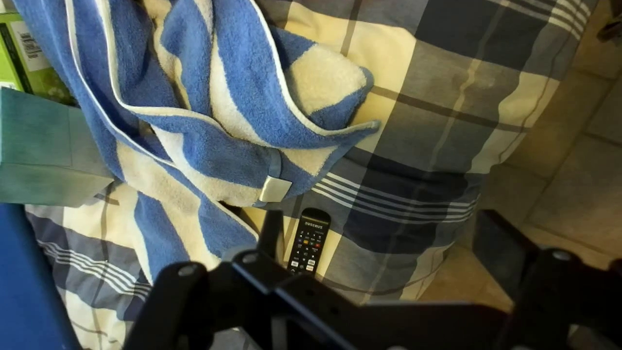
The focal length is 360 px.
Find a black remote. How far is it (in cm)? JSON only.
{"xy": [314, 222], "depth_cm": 50.9}
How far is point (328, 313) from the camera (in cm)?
8.4
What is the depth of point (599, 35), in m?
0.907
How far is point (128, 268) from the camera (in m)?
0.621
